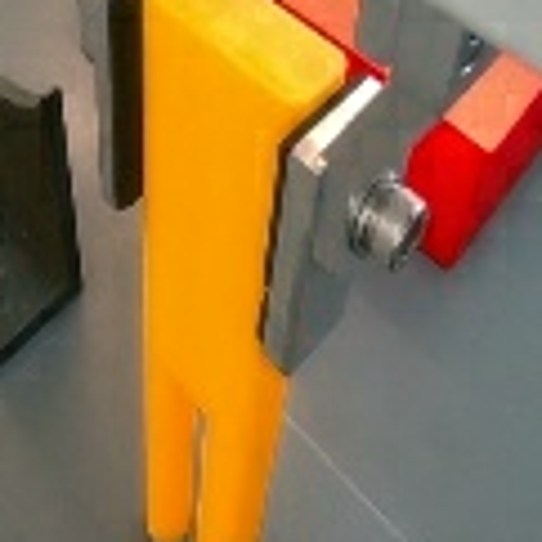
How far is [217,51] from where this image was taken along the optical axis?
0.121m

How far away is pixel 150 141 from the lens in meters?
0.144

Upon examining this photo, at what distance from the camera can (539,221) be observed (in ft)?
1.095

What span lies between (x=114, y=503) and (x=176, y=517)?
3.1cm

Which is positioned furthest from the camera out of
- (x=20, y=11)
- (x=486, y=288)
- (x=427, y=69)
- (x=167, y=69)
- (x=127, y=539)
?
(x=20, y=11)

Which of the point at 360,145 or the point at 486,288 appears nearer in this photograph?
the point at 360,145

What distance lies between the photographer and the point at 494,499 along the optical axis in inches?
10.19

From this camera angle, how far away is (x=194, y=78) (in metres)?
0.127

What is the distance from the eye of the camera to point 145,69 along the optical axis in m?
0.136

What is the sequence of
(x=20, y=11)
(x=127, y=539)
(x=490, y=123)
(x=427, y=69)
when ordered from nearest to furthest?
(x=427, y=69) < (x=127, y=539) < (x=490, y=123) < (x=20, y=11)

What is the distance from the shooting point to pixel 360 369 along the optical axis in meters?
0.281

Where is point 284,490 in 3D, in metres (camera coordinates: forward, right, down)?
(0.249, 0.005, 0.059)

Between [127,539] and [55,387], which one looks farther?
[55,387]

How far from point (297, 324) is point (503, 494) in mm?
159

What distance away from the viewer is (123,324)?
0.911ft

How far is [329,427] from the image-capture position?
265mm

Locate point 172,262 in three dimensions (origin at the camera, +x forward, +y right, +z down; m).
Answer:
(0.158, -0.022, -0.001)

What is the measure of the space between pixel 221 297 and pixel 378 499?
127 mm

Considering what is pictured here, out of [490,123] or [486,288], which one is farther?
[486,288]

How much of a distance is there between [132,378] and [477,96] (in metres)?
0.155

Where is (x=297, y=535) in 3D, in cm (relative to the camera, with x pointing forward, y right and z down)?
(24.1, 0.9, 6.9)

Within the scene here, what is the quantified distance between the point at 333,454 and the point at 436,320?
0.223 feet

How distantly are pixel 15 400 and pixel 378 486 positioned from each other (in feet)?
0.447
